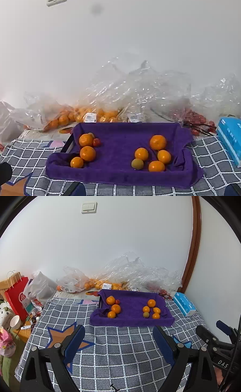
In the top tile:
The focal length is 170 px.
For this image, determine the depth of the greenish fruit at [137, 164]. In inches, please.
~14.0 in.
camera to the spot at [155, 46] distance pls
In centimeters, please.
~56.8 cm.
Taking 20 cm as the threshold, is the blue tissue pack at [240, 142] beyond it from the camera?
Yes.
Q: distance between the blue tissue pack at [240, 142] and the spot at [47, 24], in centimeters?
~77.0 cm.
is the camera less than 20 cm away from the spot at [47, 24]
No.
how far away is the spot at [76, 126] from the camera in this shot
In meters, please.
~0.510 m.
